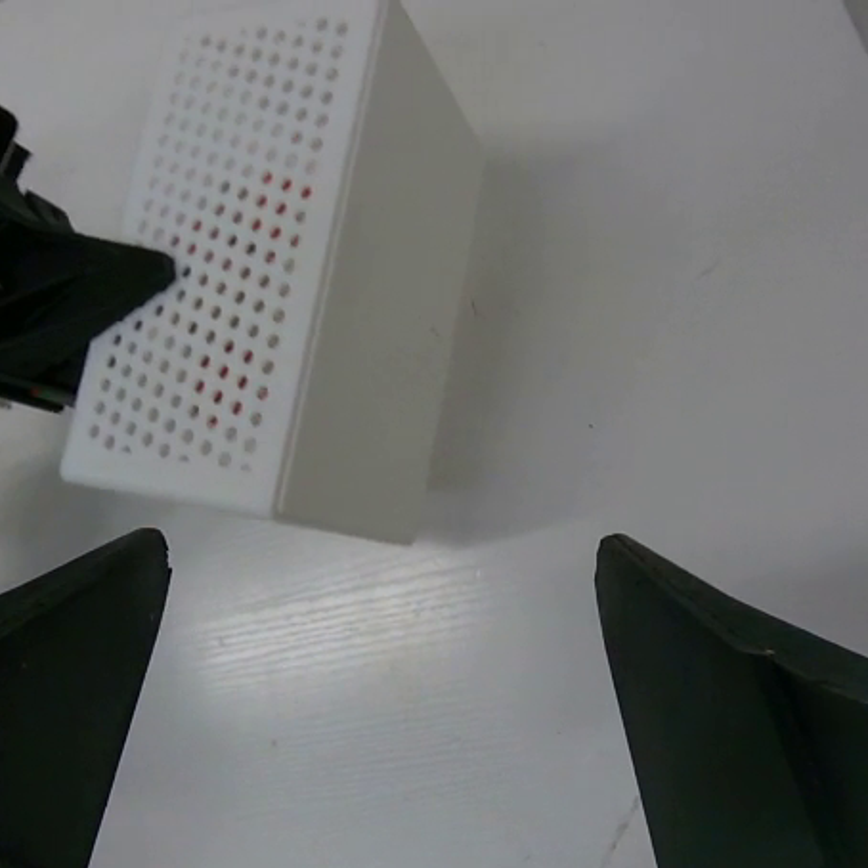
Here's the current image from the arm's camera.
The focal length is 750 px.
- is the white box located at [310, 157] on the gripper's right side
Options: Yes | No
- No
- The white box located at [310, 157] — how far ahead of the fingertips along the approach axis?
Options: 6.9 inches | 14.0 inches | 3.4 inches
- 6.9 inches
